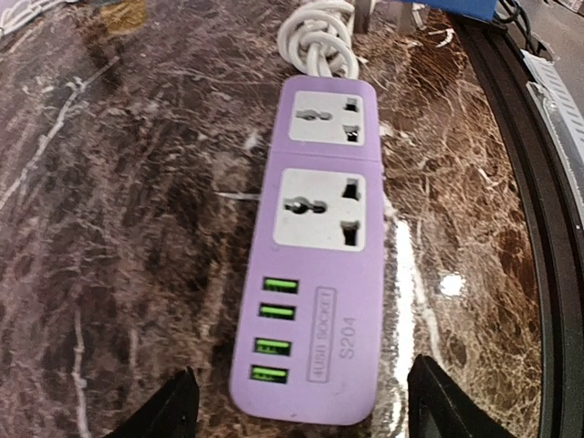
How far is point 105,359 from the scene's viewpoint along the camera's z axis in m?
0.12

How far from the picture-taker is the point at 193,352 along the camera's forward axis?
4.91 inches

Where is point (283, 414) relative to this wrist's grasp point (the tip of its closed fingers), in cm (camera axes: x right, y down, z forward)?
(-0.3, 0.8, -0.5)

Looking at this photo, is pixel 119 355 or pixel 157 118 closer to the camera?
pixel 119 355

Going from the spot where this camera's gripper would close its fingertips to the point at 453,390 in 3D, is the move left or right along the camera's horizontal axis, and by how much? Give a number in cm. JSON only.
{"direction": "right", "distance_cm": 4.4}

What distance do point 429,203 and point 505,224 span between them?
5.2 centimetres

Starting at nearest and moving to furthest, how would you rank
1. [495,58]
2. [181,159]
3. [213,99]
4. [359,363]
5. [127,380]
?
[359,363], [127,380], [181,159], [213,99], [495,58]

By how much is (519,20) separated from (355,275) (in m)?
0.43

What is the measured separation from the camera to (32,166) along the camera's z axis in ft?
0.57

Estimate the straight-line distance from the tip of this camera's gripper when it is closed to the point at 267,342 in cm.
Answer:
1.7

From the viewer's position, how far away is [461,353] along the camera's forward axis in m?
0.12

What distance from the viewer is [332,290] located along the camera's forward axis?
0.10 m

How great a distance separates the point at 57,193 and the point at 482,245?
0.25 metres

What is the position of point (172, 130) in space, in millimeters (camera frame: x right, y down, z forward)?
(-70, -55, 181)

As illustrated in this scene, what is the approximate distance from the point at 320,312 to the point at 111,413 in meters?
0.11

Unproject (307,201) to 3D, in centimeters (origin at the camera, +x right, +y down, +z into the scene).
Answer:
(0.9, -0.7, 12.1)

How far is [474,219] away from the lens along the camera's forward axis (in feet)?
0.50

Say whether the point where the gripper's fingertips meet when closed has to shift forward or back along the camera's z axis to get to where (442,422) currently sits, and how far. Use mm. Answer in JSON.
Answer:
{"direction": "back", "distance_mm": 29}

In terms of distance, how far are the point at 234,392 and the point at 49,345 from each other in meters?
0.11

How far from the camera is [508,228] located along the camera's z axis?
0.487 ft

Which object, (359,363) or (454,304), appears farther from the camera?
(454,304)

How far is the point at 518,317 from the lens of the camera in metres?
0.13

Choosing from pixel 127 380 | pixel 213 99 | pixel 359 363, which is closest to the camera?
pixel 359 363

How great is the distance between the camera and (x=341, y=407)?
8.7cm

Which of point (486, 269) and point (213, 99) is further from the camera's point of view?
point (213, 99)

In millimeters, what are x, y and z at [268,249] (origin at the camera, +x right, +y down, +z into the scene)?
(-6, 11, 112)

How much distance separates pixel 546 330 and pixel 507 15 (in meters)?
0.38
